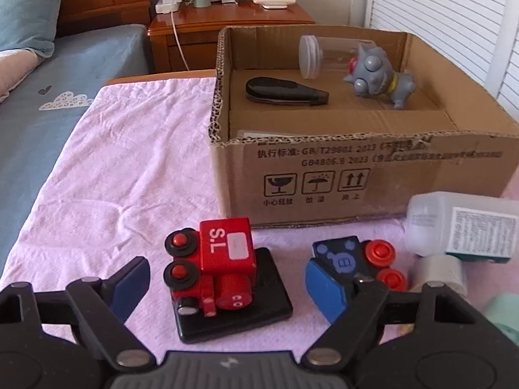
Suppose the camera were aimed squarely at the red toy train. Which way, right or left, should it pan to center the grey toy animal?
right

Which side of the white bottle seen at (465, 226), right or left from the camera's view, is farther from the red toy train for a hand to reach in?
right

If the grey toy animal were pushed directly toward the centre of the photo, which way would it move in the image, left or right?
left

If the robot grabbed at the view's centre and missed the white bottle seen at (465, 226), which way should the next attempt move, left or right?
right

If the robot collected items in top-down order as shown in the photo, which of the grey toy animal or the white bottle seen at (465, 226) would be collected earlier?
the grey toy animal

